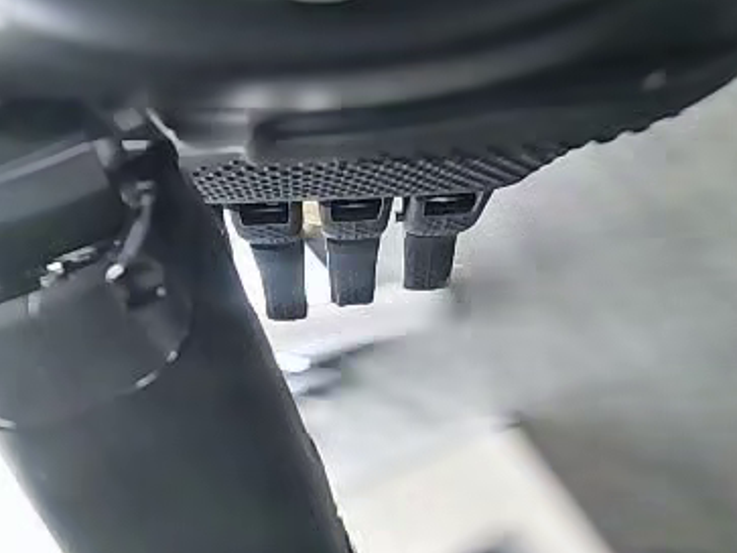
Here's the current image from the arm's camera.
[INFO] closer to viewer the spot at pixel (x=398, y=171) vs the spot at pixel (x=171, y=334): the spot at pixel (x=171, y=334)
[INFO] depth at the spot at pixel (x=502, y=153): 6.8 centimetres
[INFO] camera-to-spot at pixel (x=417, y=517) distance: 53.7 centimetres
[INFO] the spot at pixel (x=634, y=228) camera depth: 63.0 centimetres
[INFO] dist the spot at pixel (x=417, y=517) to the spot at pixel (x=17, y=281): 53.4 centimetres
